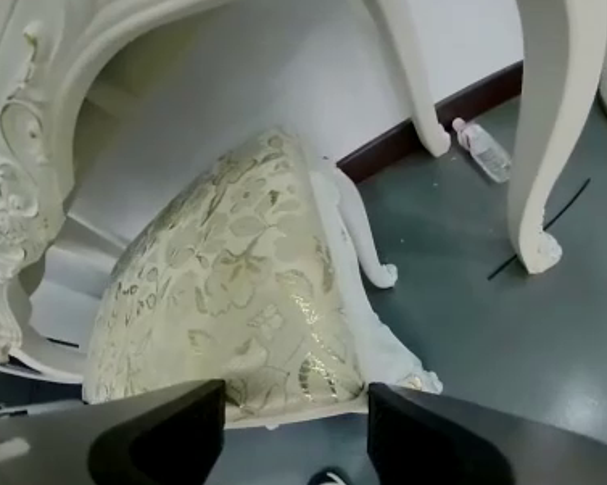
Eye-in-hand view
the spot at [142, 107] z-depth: 448 mm
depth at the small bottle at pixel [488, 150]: 502 mm
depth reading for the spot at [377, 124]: 594 mm
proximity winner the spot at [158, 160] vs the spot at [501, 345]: the spot at [501, 345]
